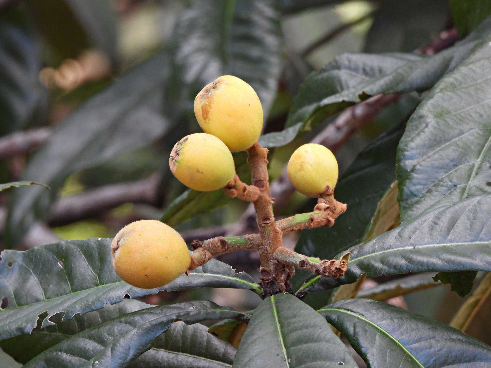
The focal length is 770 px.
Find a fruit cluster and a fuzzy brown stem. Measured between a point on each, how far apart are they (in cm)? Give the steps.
Fruit cluster: at (217, 171), depth ≈ 36.3 cm
Fuzzy brown stem: at (264, 205), depth ≈ 39.6 cm
Offset across the image ≈ 2.9 cm
Depth offset = 39.6 − 36.3 = 3.3 cm
Total distance = √(offset across the image² + depth offset²) = √(2.9² + 3.3²) = 4.4 cm
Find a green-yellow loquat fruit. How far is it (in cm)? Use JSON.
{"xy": [149, 254], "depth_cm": 36.0}
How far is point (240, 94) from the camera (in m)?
0.382
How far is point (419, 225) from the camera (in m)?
0.396
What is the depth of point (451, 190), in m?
0.405
